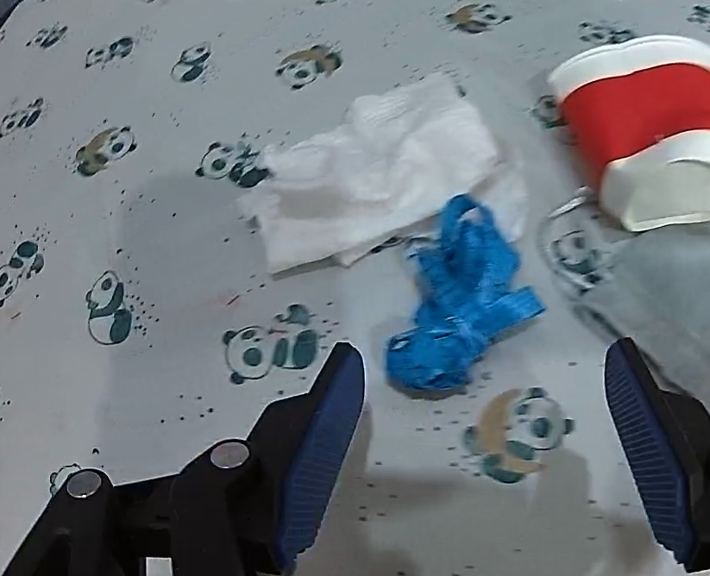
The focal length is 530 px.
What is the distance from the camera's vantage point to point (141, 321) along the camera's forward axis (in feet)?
0.64

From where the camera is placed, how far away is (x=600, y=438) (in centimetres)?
16.1

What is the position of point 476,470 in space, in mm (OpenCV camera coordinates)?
(36, 60, 162)

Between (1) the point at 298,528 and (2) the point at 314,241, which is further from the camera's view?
(2) the point at 314,241

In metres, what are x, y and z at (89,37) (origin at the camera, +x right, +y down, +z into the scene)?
(-0.189, -0.154, 0.298)

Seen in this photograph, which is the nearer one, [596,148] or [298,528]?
[298,528]

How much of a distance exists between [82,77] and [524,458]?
1.008ft

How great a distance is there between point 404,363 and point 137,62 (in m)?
0.24

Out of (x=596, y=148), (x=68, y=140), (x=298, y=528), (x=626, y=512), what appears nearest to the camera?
(x=298, y=528)

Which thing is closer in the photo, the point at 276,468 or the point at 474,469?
the point at 276,468

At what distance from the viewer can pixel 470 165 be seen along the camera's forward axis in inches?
7.39

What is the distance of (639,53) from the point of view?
0.634ft

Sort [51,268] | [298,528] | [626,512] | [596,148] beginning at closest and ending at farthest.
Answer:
[298,528]
[626,512]
[596,148]
[51,268]

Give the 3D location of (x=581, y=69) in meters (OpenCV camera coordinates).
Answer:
(0.098, -0.097, 0.205)

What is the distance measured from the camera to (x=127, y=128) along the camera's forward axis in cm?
24.8

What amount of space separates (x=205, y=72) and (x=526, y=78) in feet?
0.56

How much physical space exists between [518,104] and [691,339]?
136mm

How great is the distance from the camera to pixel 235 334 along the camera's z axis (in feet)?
0.62

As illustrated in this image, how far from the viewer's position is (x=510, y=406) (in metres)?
0.17

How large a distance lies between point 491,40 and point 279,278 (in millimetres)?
173

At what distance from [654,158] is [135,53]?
0.29 metres

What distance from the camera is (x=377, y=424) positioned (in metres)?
0.17

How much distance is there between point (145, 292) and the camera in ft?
0.66
